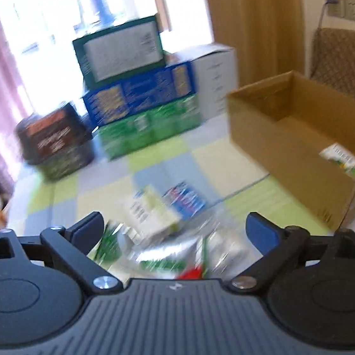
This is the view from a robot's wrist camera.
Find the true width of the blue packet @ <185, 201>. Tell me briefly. The blue packet @ <185, 201> measures 5.2 centimetres across.
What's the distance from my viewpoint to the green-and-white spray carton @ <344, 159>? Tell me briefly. The green-and-white spray carton @ <344, 159> is at a depth of 38.8 centimetres.
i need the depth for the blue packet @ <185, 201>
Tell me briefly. The blue packet @ <185, 201> appears at a camera distance of 41.1 centimetres.
